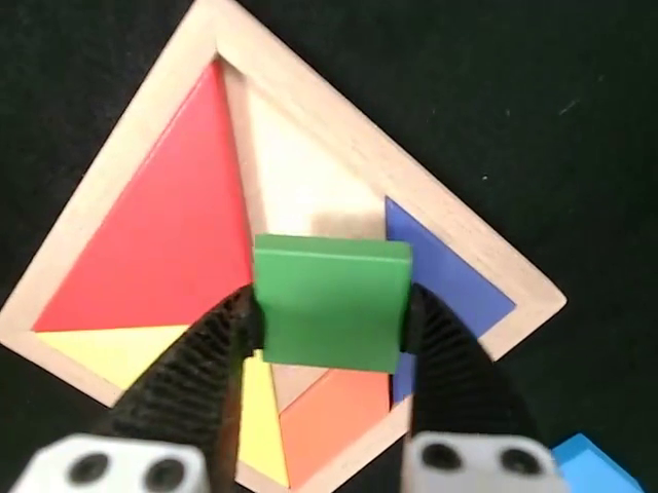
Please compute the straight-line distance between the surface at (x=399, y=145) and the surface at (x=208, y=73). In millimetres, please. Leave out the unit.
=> 50
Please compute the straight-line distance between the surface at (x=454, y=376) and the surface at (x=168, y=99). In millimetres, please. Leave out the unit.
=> 92
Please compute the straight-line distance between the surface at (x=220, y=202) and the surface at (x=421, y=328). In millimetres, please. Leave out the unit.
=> 62
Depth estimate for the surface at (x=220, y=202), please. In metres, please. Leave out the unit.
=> 0.124
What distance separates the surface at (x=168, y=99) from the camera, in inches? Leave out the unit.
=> 4.5
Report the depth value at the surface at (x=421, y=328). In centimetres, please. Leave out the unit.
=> 10.8
